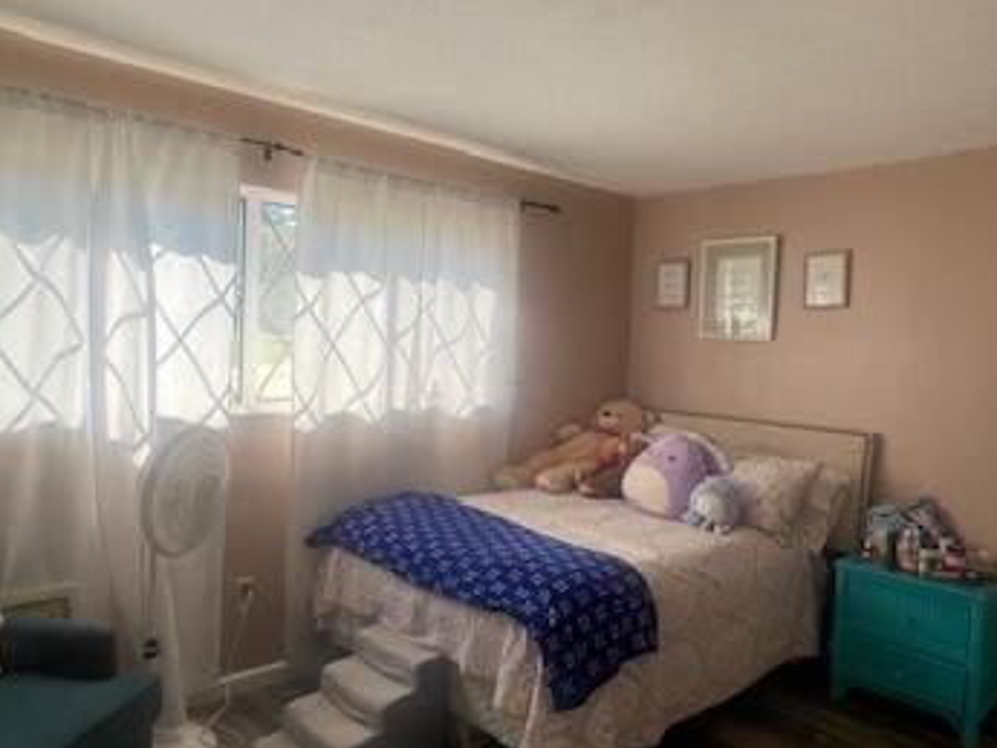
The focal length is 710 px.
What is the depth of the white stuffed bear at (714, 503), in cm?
299.6
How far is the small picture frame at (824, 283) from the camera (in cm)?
341.6
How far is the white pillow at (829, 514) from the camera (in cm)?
320.3
